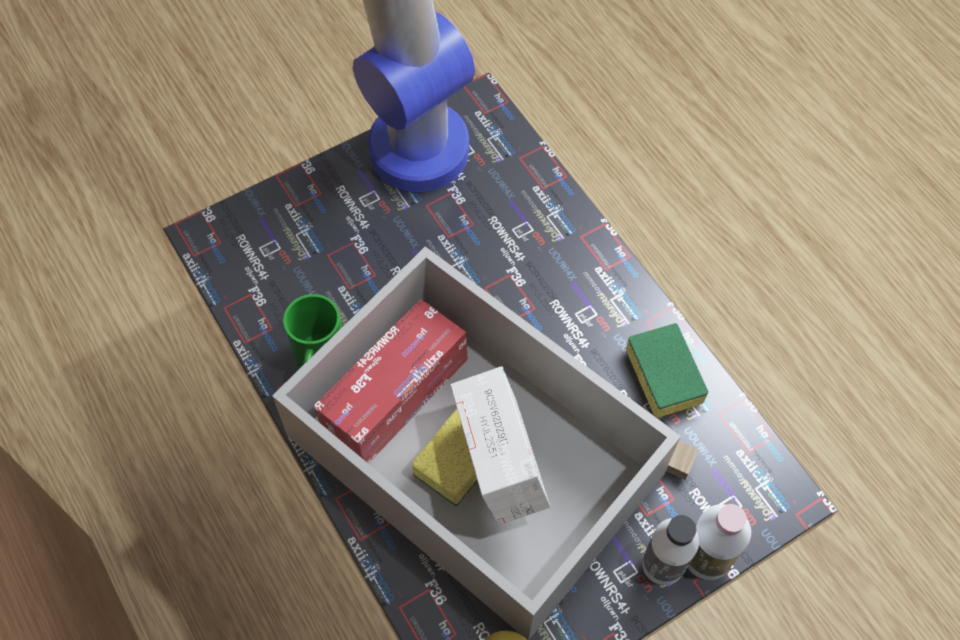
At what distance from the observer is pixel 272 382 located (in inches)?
56.10

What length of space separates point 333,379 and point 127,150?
1.45 metres

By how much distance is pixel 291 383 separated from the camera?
4.241 ft

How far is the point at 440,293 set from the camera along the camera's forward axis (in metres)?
1.42

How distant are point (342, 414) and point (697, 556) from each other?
0.43 meters

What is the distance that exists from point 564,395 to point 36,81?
73.07 inches

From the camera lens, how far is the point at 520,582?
130.6 cm

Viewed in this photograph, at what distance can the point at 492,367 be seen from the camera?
1434 millimetres

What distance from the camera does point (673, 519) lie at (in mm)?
1207

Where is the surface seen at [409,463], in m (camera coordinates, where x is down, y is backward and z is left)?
(0.173, -1.373, 0.085)

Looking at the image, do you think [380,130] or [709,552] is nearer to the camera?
[709,552]

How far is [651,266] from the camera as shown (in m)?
2.46

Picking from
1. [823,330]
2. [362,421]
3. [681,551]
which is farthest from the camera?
[823,330]

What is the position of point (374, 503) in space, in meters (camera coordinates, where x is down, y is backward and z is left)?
(0.213, -1.321, 0.122)

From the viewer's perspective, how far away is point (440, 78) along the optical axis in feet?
4.60

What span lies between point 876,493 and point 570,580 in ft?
3.88

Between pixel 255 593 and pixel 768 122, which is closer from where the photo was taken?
pixel 255 593

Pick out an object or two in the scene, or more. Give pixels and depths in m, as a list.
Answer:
- sponge (666, 370): 1.401 m
- bottle (670, 550): 1.219 m
